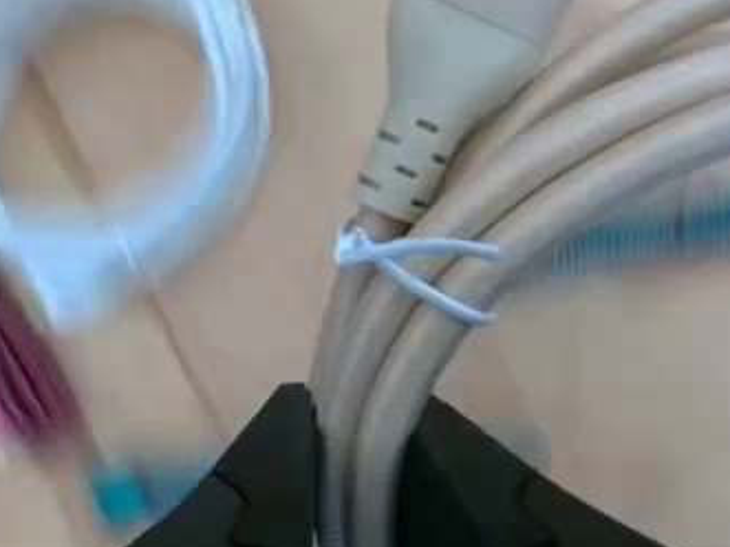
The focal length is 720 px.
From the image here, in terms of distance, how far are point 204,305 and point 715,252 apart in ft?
0.56

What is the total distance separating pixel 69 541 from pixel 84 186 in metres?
0.13

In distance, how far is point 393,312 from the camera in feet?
0.25

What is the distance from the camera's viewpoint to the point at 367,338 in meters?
0.08

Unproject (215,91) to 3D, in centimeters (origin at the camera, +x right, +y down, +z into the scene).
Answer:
(-5.6, -6.7, 26.1)

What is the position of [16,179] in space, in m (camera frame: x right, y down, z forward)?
(-0.135, -0.037, 0.262)

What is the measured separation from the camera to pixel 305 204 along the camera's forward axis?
0.26m

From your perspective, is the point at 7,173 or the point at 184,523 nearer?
the point at 184,523

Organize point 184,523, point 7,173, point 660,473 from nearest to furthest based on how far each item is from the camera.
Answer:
point 184,523 → point 660,473 → point 7,173

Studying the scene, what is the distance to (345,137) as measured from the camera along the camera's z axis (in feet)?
0.84

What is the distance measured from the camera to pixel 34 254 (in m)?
0.24

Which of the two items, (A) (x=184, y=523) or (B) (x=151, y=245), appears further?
(B) (x=151, y=245)

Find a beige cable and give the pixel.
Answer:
(532, 219)

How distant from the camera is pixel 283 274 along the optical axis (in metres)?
0.25

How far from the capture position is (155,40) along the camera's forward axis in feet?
0.87

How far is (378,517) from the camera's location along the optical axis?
8.3 centimetres

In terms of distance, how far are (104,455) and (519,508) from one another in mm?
215

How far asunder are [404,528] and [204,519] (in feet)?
0.10
